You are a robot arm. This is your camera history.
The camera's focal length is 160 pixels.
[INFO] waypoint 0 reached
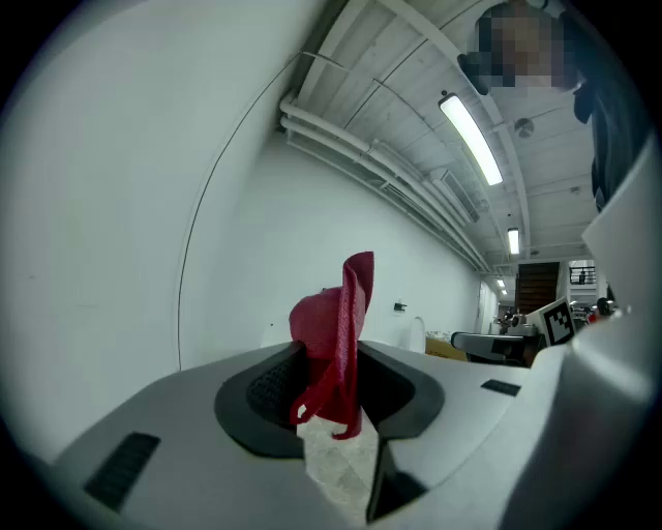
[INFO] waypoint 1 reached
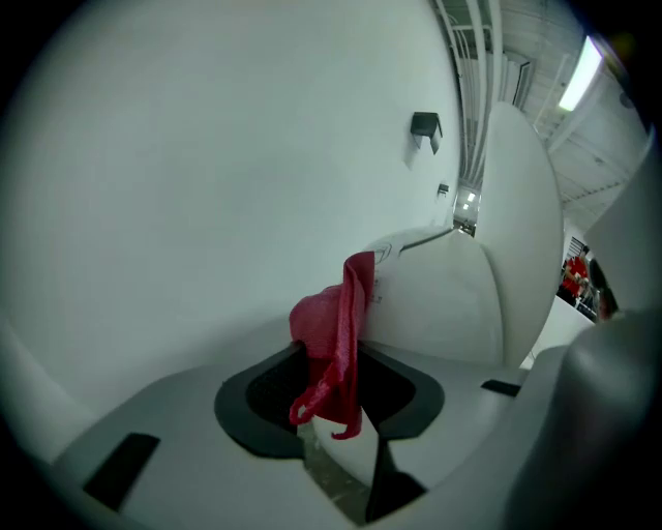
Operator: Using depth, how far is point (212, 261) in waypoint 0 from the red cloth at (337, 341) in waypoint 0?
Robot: 1.26 m.
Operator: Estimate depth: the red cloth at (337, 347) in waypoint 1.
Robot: 0.08 m.
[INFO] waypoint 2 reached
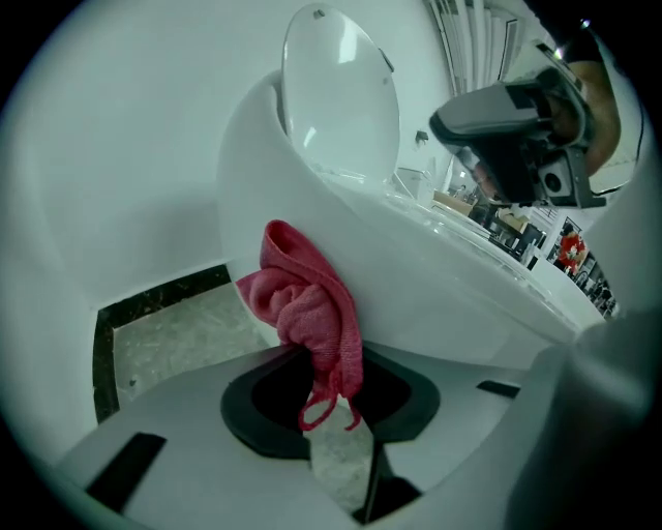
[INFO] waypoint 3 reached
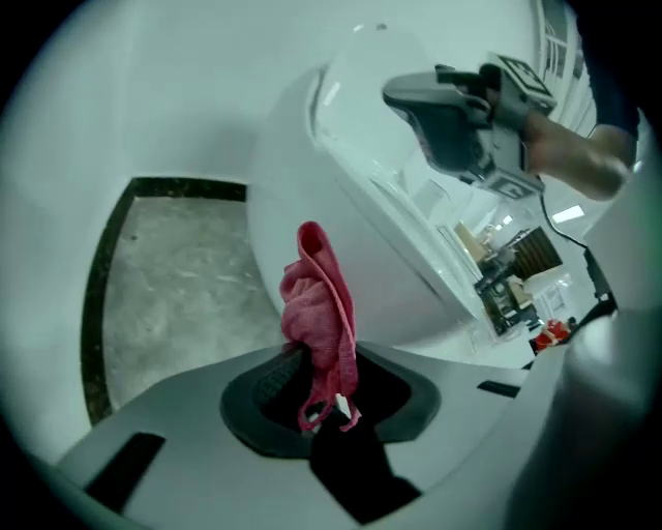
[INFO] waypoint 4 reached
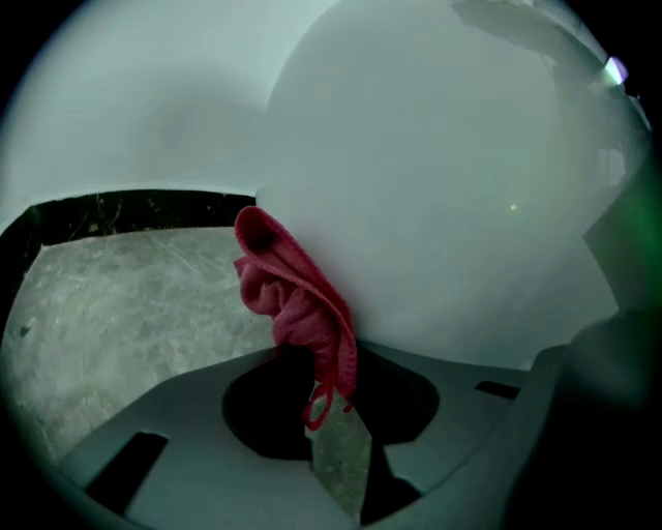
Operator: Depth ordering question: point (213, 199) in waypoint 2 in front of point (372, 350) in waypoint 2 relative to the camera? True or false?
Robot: False.
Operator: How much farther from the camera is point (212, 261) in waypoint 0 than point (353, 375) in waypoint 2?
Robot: 0.94 m.
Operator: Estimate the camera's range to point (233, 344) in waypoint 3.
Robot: 0.33 m.
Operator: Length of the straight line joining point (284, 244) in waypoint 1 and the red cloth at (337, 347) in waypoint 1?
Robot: 0.26 m.
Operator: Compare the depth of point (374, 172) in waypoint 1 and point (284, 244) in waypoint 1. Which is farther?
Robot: Point (374, 172) in waypoint 1.
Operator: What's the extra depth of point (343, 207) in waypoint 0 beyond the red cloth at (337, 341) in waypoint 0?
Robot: 1.60 m.
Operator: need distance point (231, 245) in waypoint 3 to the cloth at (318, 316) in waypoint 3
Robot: 0.52 m.
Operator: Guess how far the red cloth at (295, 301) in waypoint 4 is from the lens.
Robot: 0.09 m.
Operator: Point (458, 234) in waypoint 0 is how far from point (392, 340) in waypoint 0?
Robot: 2.09 m.
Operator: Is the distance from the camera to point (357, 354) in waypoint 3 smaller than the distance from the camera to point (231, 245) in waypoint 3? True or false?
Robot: True.
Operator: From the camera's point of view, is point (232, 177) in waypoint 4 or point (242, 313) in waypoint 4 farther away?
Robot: Point (232, 177) in waypoint 4.
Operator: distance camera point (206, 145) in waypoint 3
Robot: 0.38 m.
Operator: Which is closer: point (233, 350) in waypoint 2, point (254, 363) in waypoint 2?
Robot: Point (254, 363) in waypoint 2.
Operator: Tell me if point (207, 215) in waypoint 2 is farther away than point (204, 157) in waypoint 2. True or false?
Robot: True.
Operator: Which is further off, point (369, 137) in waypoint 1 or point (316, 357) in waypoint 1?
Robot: Point (369, 137) in waypoint 1.
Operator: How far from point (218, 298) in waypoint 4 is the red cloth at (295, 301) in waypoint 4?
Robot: 0.20 m.
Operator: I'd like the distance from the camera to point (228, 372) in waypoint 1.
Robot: 0.30 m.
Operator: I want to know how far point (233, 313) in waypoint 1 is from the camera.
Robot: 0.27 m.
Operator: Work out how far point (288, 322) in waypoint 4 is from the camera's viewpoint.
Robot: 0.09 m.
